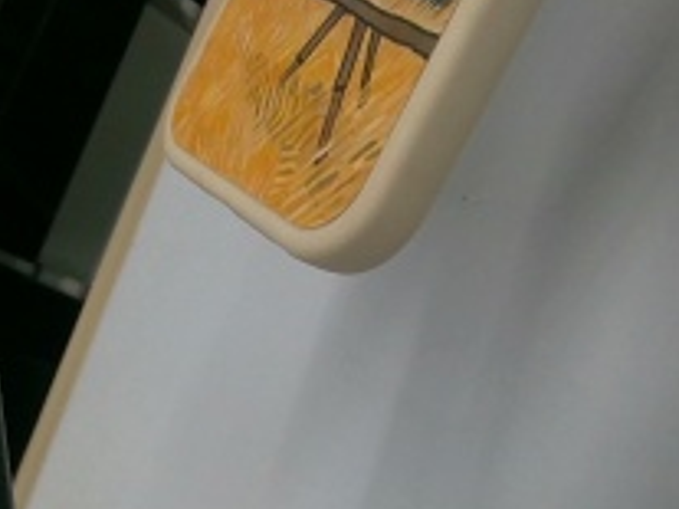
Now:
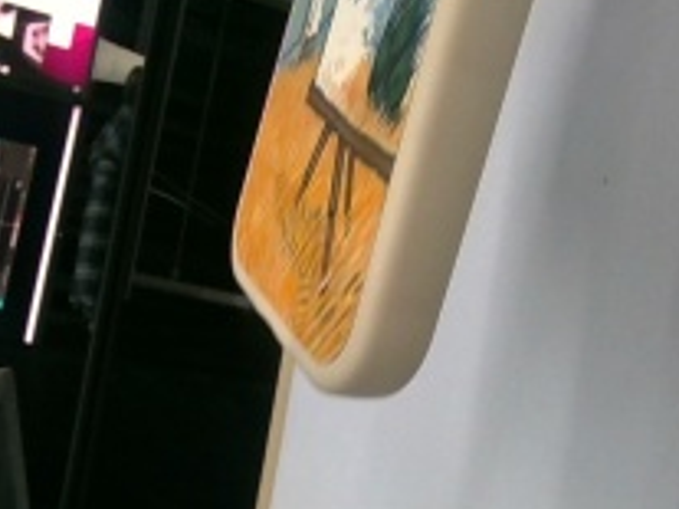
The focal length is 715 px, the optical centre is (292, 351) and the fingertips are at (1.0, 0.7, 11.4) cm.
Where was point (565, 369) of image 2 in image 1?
[402, 352]
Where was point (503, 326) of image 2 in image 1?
[343, 307]
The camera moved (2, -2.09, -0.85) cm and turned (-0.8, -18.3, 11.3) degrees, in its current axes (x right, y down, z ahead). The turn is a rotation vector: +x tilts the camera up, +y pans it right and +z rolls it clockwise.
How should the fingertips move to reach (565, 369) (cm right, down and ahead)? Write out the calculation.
Match in image 1: (402, 352)
Lens distortion: small
Corrected for the turn = (402, 352) rotated by (0.8, 18.3, -11.3) degrees = (652, 293)
Shift in x = 652 − 565 = 87 px
Pixels from centre = 652 − 292 = 360 px
Depth = (focal length × move right − pixels from centre × move ahead) / shift = (715 × 2 − 360 × (-0.85)) / 87 = (1430 − (-306)) / 87 = 1736 / 87 = 20.0 cm
Right of the camera = (x − centre x) × depth / focal length = (565 − 292) × 20.0 / 715 = 7.6 cm
Down from the camera = (y − centre y) × depth / focal length = (369 − 351) × 20.0 / 715 = 0.5 cm
From the fingertips = (right, down, depth) − fingertips = (7.6, 0.5, 20.0) − (1.0, 0.7, 11.4) = (6.6, -0.2, 8.6) cm
Between the fingers? no
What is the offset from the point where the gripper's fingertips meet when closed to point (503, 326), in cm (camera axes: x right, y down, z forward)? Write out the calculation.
Match in image 1: (343, 307)
Lens distortion: small
Corrected for the turn = (343, 307) rotated by (0.8, 18.3, -11.3) degrees = (573, 260)
Shift in x = 573 − 503 = 70 px
Pixels from centre = 573 − 292 = 281 px
Depth = (focal length × move right − pixels from centre × move ahead) / shift = (715 × 2 − 281 × (-0.85)) / 70 = (1430 − (-238.85)) / 70 = 1668.85 / 70 = 23.8 cm
Right of the camera = (x − centre x) × depth / focal length = (503 − 292) × 23.8 / 715 = 7.0 cm
Down from the camera = (y − centre y) × depth / focal length = (326 − 351) × 23.8 / 715 = -0.8 cm
From the fingertips = (right, down, depth) − fingertips = (7.0, -0.8, 23.8) − (1.0, 0.7, 11.4) = (6.0, -1.5, 12.4) cm
Between the fingers? no
